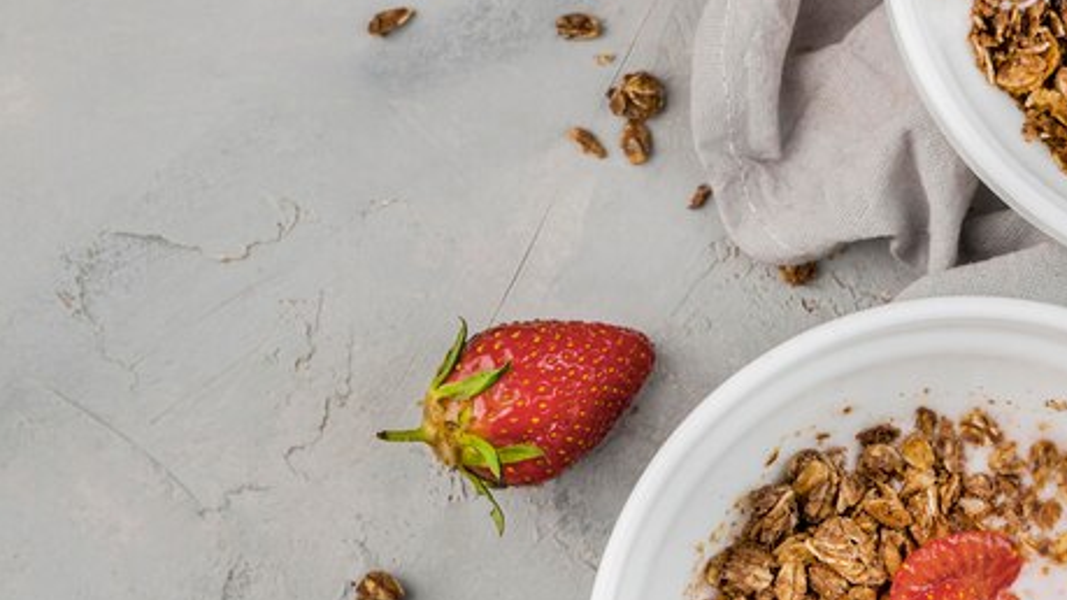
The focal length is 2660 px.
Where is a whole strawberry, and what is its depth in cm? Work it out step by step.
Position in the image: (528, 401)
Edge pixels: (391, 443), (652, 345)
Size in the image = √((652 − 391)² + (443 − 345)²) = 279 px
Physical size ≈ 5.0 cm
Distance = focal length × physical size / size in the image = 2660 × 5.0 / 279 = 47.7 cm
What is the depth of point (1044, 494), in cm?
48.4
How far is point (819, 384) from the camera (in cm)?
46.9
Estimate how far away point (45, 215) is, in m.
0.511
